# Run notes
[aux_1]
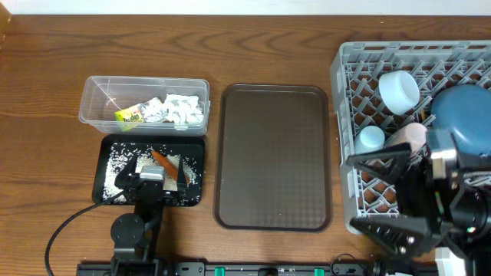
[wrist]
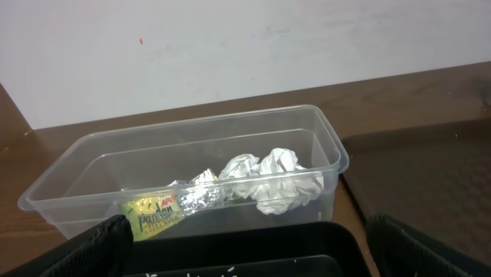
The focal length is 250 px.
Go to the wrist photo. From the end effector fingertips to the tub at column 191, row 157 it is 268 mm.
